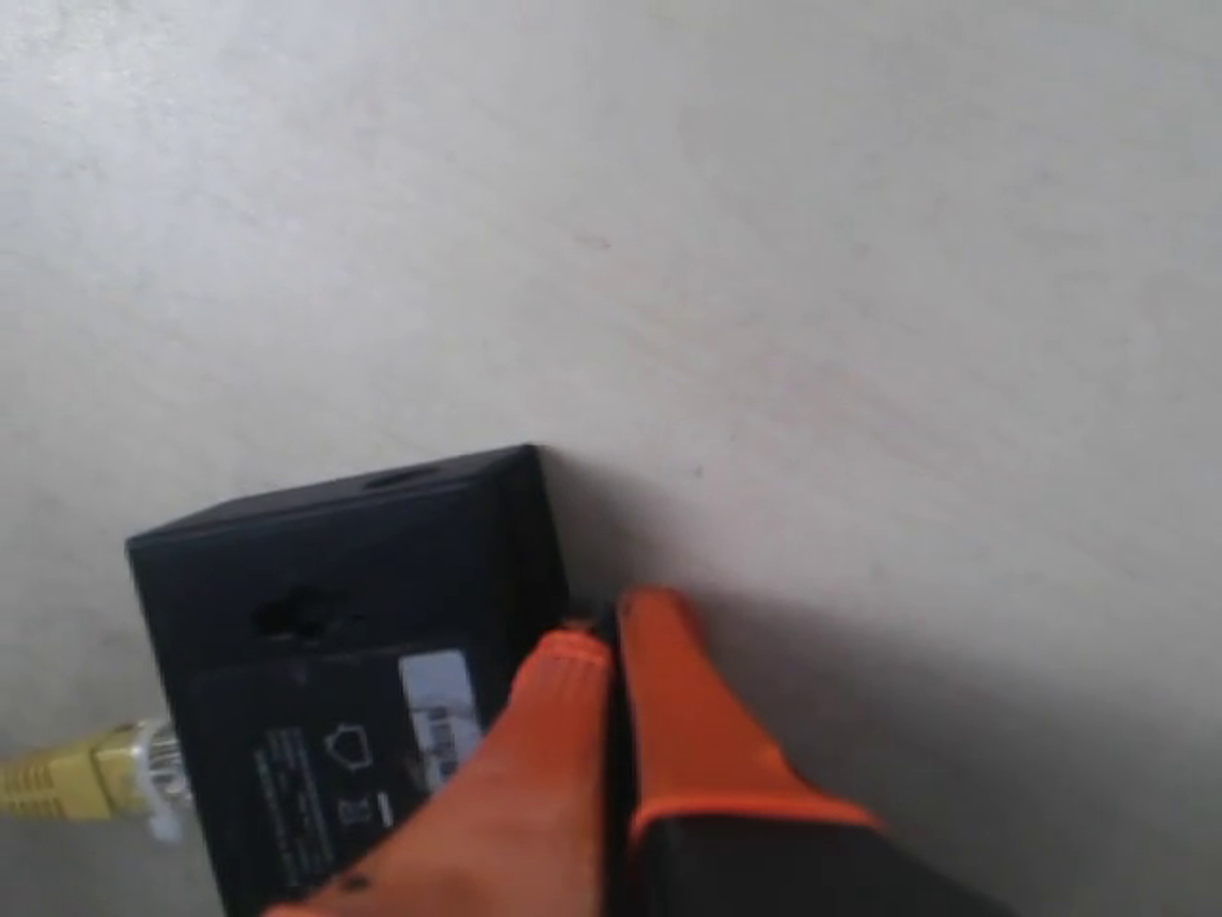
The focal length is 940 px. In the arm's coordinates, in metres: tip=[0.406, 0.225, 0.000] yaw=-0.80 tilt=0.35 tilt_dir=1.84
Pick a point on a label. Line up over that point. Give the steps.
Label: at (442, 698)
Going straight down, the gripper lands at: (644, 646)
Error right in the image ≈ -0.015 m
Error up in the image ≈ 0.006 m, after correcting for the viewing angle (in raw pixels, the point is below the landing spot)
Image right, in the arm's axes = (cos(yaw), sin(yaw)) = (cos(-0.80), sin(-0.80)) = (0.697, -0.717)
Image up, in the arm's axes = (-sin(yaw), cos(yaw)) = (0.717, 0.697)
Move = error right × image right + error up × image up = -0.015 × (0.697, -0.717) + 0.006 × (0.717, 0.697) = (-0.006, 0.015) m
Target = tip + move = (0.406, 0.225) + (-0.006, 0.015) = (0.400, 0.240) m
Length of the move = √((-0.006)² + 0.015²) = 0.016 m
Already lined up (within 0.02 m)? 0.016 < 0.02, so yes
